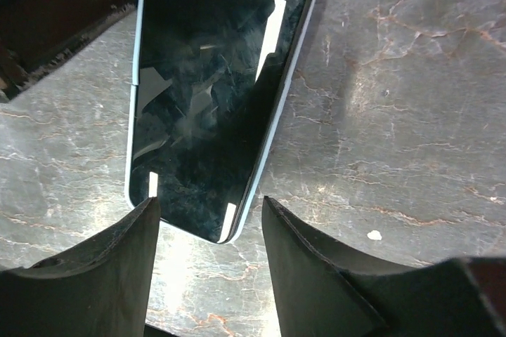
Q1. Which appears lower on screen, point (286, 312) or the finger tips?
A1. Point (286, 312).

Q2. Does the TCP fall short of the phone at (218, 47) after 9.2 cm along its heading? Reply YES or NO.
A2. NO.

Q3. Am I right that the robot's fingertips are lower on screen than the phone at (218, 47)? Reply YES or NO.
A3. YES.

